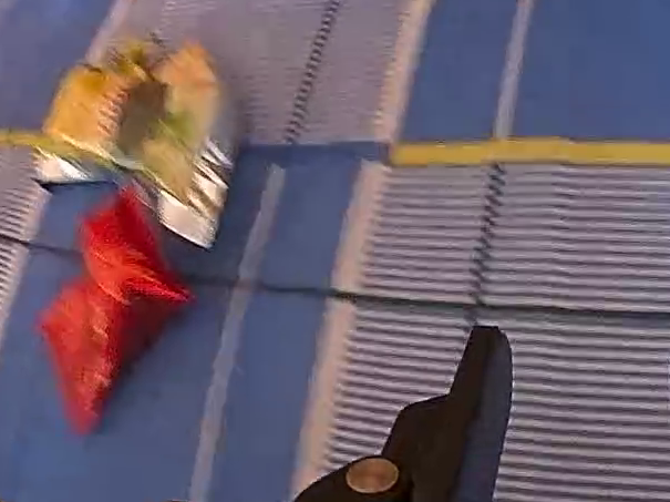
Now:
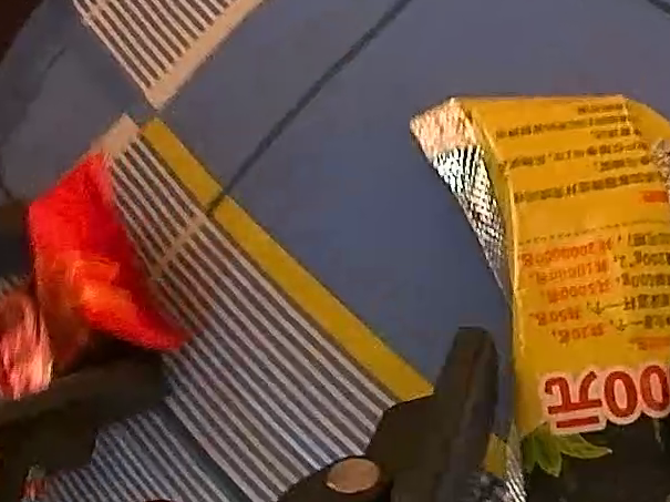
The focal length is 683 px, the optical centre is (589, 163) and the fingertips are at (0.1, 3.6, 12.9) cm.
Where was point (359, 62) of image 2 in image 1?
[38, 400]
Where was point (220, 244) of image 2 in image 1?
out of view
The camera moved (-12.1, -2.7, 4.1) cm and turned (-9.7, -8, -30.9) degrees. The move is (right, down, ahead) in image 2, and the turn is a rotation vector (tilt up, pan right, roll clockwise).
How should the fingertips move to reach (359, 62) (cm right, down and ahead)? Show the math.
Match in image 1: (38, 400)
Lens distortion: too large to triangulate
Depth ≈ 16.1 cm
Right of the camera ≈ -5.7 cm
Down from the camera ≈ -2.5 cm
From the fingertips = (right, down, depth) - fingertips = (-5.7, -2.5, 16.1) - (0.1, 3.6, 12.9) = (-5.8, -6.1, 3.2) cm
Would closing now pinch that exact spot? no
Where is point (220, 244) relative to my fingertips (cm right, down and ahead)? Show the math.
Match in image 1: out of view, so can't triangulate
Depth ≈ 14.4 cm
Right of the camera ≈ -8.7 cm
Down from the camera ≈ 1.9 cm
From the fingertips = (right, down, depth) - fingertips = (-8.7, 1.9, 14.4) - (0.1, 3.6, 12.9) = (-8.8, -1.7, 1.5) cm
Would closing now pinch that exact spot? no
